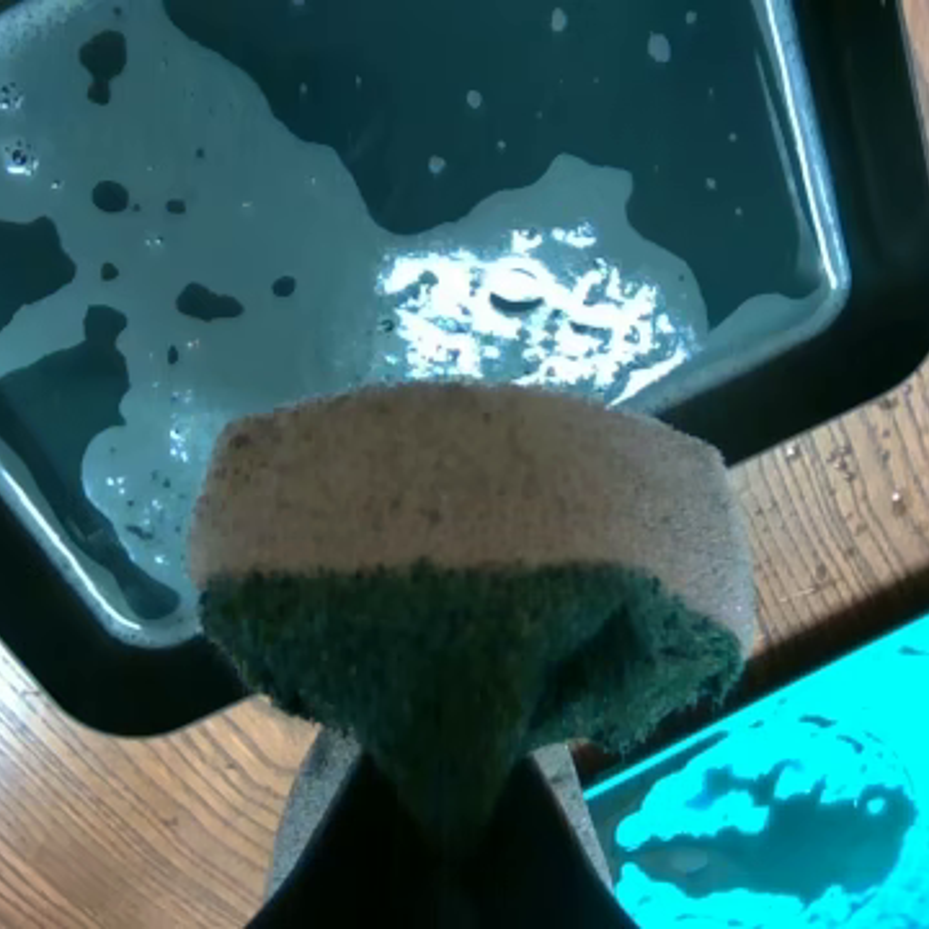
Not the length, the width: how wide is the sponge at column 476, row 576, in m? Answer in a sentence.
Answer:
The sponge at column 476, row 576 measures 0.050 m across.
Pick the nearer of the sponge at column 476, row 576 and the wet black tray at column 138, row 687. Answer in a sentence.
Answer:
Of the sponge at column 476, row 576 and the wet black tray at column 138, row 687, nearest the camera position is the sponge.
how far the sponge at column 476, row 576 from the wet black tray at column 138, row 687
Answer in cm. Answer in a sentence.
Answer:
Measured in 3D, the distance from the sponge at column 476, row 576 to the wet black tray at column 138, row 687 is 21.5 cm.
